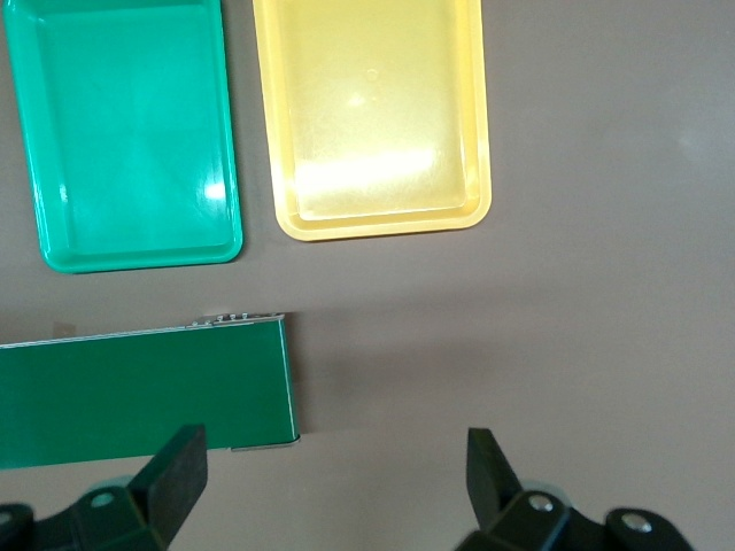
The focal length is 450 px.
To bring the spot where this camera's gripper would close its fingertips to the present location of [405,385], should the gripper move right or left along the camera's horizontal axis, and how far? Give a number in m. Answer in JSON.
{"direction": "right", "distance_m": 0.058}

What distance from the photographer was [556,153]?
0.56 m

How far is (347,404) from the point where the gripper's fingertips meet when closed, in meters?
0.45

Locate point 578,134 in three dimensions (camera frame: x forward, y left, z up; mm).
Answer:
(561, -264, 181)

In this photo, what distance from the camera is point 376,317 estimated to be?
1.919 feet

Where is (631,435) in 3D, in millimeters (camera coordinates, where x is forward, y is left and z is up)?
(606, -358, -218)

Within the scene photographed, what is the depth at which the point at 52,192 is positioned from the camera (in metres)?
0.56

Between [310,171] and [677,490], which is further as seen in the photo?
[677,490]

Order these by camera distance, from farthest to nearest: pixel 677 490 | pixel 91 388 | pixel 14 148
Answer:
pixel 677 490 > pixel 14 148 > pixel 91 388

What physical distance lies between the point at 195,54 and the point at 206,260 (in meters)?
0.26

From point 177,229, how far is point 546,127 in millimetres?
488

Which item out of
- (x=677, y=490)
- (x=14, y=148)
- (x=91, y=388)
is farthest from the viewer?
(x=677, y=490)

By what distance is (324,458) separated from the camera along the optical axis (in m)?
0.61

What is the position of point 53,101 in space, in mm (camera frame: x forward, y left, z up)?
(552, 398, 221)

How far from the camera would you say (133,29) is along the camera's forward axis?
1.785 feet

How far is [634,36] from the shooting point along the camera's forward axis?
21.56 inches

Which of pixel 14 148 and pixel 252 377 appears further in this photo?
pixel 14 148

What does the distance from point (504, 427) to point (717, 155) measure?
44.8cm

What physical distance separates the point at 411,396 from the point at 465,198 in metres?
0.27

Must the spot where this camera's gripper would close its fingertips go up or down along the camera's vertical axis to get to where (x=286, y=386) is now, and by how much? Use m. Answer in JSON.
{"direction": "down", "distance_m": 0.070}

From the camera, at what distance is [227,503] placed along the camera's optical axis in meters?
0.61

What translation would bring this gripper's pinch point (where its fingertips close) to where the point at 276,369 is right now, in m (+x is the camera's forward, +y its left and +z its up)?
(0.361, 0.101, -0.049)

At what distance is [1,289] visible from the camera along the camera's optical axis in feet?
1.90

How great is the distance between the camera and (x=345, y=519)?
2.025 feet

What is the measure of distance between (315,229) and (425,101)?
211mm

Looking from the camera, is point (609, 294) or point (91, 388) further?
point (609, 294)

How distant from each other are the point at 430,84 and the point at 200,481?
0.53 metres
